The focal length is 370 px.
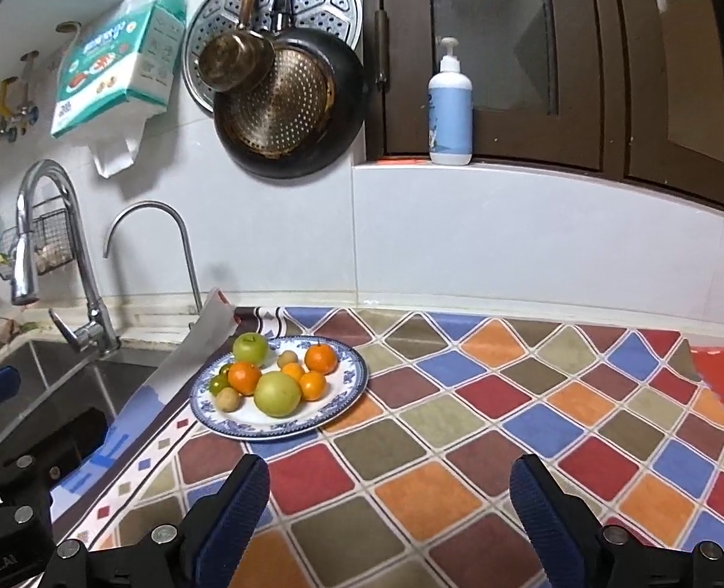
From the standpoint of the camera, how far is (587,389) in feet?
1.274

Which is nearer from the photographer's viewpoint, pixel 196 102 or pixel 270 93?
pixel 270 93

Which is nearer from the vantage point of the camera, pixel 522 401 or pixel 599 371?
pixel 522 401

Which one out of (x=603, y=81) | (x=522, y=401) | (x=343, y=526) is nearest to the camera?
(x=343, y=526)

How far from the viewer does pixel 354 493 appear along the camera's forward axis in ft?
0.919

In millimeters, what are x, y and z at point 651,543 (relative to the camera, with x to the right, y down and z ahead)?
(232, 190, 178)

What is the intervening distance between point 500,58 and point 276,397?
565mm

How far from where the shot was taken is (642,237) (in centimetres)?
42.6

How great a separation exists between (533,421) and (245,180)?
50.9cm

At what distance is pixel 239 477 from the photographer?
0.301ft

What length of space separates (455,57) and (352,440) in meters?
0.497

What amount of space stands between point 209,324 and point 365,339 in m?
0.236

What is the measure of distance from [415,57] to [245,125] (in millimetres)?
265

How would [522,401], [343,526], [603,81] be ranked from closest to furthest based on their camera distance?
[343,526], [522,401], [603,81]

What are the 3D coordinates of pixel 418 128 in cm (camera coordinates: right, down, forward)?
(7.9, -25.2, 52.0)

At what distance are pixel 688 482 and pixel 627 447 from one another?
84 millimetres

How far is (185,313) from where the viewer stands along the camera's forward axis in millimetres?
631

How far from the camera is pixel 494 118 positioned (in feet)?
1.607

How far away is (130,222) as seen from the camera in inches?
23.93

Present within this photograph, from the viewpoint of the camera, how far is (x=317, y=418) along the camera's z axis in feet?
1.182

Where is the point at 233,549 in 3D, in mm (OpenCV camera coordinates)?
(-34, 62, 73)

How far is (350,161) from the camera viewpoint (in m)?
0.494

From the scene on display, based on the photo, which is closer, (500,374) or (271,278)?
(500,374)
